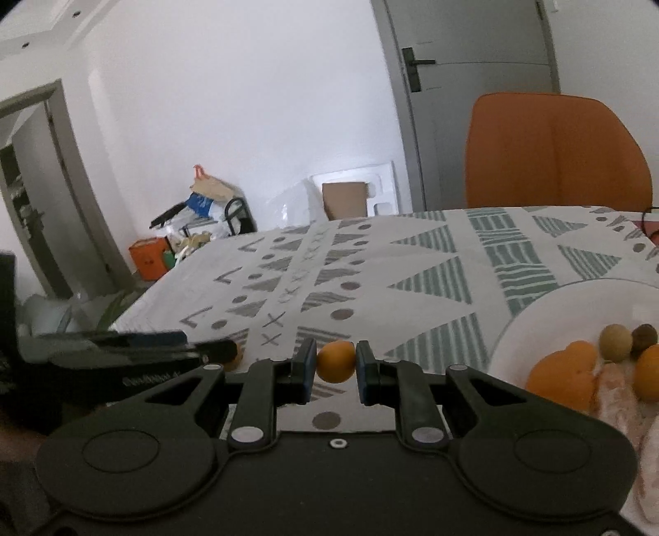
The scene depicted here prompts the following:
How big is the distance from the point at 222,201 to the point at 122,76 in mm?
1360

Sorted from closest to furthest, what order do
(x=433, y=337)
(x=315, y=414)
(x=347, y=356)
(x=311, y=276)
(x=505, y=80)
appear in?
(x=347, y=356), (x=315, y=414), (x=433, y=337), (x=311, y=276), (x=505, y=80)

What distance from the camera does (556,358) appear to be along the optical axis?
0.429 ft

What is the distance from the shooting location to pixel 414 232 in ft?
1.202

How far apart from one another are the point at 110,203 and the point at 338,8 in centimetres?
223.1

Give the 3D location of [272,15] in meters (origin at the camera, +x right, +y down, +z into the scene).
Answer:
(-0.348, -1.363, 1.177)

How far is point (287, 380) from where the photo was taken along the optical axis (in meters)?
0.092

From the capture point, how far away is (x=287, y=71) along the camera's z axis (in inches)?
53.47

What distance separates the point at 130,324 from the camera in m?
0.338

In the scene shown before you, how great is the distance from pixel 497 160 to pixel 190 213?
1766 millimetres

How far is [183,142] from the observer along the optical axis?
5.597ft

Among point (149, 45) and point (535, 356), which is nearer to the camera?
point (535, 356)

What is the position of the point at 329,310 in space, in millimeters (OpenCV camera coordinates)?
(-8, 33, 265)

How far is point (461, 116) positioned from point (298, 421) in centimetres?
153.0

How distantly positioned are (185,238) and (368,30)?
1638 millimetres

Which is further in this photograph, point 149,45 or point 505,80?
point 149,45

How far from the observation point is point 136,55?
1379 mm

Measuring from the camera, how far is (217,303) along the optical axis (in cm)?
33.1

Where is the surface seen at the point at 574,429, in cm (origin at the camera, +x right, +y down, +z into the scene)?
(5.3, 3.5, 4.7)

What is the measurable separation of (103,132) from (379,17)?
2.202 meters

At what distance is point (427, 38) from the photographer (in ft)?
3.628

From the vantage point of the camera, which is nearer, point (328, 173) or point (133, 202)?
point (328, 173)

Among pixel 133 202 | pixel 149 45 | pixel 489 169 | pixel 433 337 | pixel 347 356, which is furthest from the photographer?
pixel 133 202
